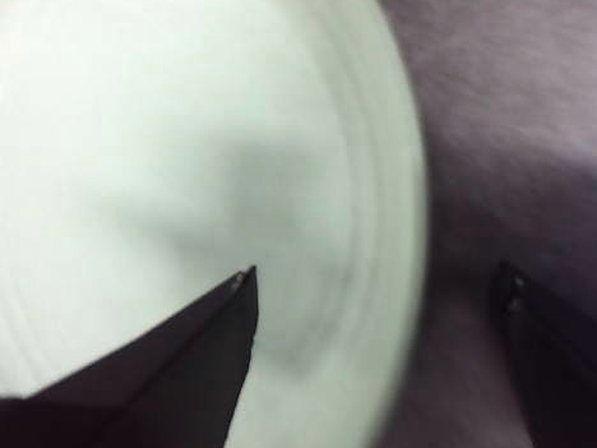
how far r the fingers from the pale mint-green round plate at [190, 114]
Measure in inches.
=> 3.4 in.
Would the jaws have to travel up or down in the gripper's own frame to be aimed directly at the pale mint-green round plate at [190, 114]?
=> Up.
